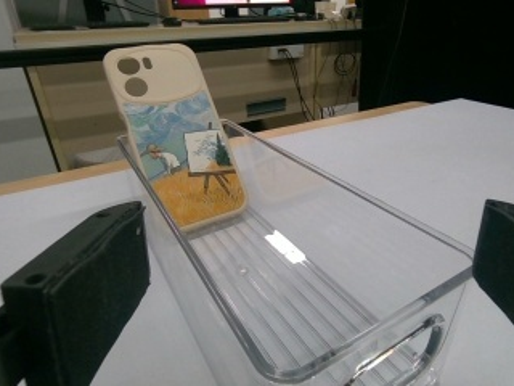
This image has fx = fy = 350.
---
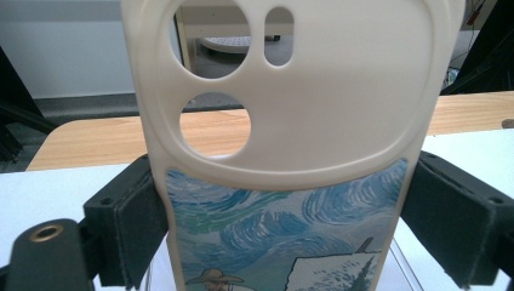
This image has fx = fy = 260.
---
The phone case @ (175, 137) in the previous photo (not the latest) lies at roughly twenty-nine centimetres from the camera.
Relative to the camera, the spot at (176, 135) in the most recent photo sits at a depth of seven centimetres.
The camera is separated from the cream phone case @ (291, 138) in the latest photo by seven centimetres.
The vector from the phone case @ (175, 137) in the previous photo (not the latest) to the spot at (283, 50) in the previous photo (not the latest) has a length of one hundred thirty-nine centimetres.
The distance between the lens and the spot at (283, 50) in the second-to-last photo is one hundred fifty-four centimetres.
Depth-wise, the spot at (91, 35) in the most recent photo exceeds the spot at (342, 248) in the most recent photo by ninety-seven centimetres.
